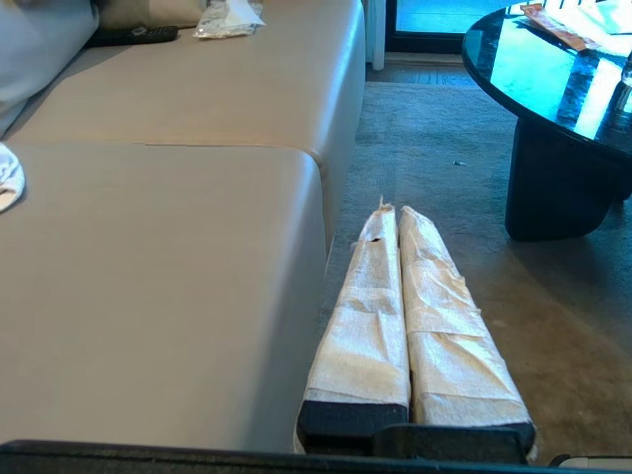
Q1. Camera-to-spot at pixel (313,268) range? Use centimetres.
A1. Depth: 61.8cm.

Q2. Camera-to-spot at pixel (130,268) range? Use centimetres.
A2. Depth: 45.7cm.

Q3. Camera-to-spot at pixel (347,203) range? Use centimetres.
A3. Depth: 120.9cm.

